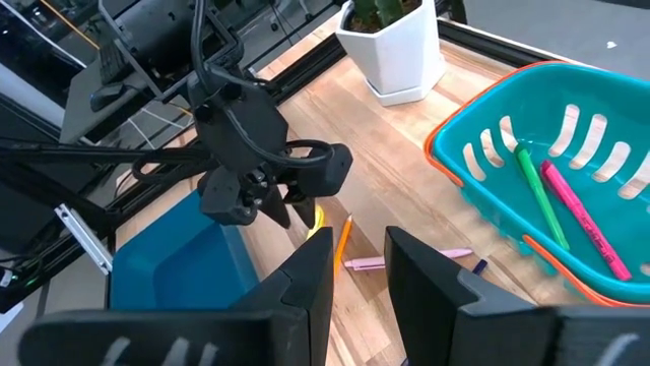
What's the camera's distance to the surface at x=238, y=292, in centimetres? 45.6 cm.
Who's closer to the camera, the surface at x=16, y=89 or the surface at x=477, y=108? The surface at x=477, y=108.
How far from the camera would you say the surface at x=237, y=211 is, in centimetres? 30.3 cm.
The surface at x=319, y=301 vs the surface at x=276, y=29: is the first one farther from the camera? Yes or no? No.
From where this photo was taken, how far away is the surface at x=65, y=16, in centimetres? 297.7 cm.
